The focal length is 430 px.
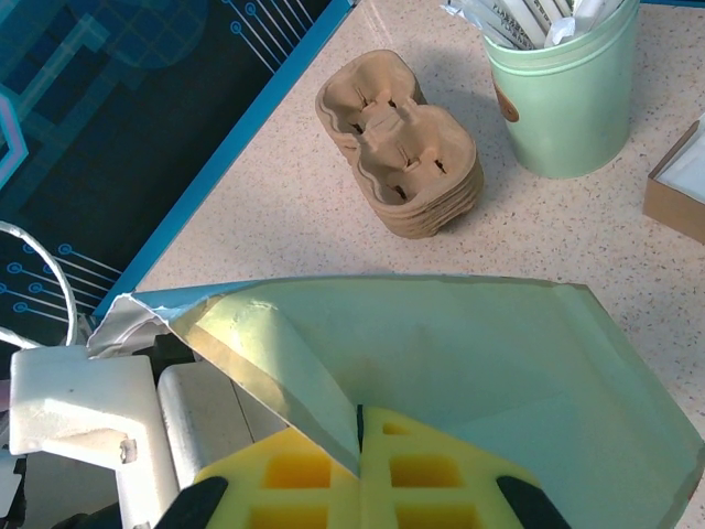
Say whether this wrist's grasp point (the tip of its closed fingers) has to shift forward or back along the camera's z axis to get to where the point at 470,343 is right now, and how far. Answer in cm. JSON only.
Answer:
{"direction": "forward", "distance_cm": 3.5}

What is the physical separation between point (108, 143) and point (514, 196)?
1.845 ft

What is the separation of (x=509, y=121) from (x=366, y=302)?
340 millimetres

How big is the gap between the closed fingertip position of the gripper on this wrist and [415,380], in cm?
2.2

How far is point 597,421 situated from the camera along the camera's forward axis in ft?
0.48

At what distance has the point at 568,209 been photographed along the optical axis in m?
0.40

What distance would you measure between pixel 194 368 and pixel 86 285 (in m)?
0.71

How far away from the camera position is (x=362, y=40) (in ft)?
2.12

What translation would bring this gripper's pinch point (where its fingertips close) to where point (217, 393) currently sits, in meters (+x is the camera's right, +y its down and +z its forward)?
(-0.034, -0.005, 0.008)

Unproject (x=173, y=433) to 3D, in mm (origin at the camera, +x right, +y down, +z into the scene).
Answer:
(-39, 36, 93)

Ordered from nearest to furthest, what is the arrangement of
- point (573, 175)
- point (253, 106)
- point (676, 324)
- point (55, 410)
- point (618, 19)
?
1. point (55, 410)
2. point (618, 19)
3. point (676, 324)
4. point (573, 175)
5. point (253, 106)

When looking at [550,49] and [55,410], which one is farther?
[550,49]

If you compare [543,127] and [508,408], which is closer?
[508,408]

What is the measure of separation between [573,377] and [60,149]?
0.68 metres

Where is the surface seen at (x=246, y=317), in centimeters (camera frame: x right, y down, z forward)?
(-2.1, 0.9, 8.3)

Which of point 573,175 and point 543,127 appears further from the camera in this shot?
point 573,175

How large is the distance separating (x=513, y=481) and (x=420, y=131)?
15.71 inches

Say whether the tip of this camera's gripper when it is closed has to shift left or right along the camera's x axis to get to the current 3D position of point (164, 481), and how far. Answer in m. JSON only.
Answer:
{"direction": "left", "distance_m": 0.041}

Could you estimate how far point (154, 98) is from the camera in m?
0.63

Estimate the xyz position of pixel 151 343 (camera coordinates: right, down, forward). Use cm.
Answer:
(-5.2, 1.9, 10.9)

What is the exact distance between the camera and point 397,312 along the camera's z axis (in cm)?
11.4

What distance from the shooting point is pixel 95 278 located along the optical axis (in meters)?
0.70

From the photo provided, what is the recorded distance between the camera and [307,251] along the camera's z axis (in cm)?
53.2

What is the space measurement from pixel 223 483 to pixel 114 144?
69.0cm

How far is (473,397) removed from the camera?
0.12 meters

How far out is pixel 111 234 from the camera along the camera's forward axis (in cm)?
68.5

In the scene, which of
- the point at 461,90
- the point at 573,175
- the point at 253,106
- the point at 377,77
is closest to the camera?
the point at 573,175
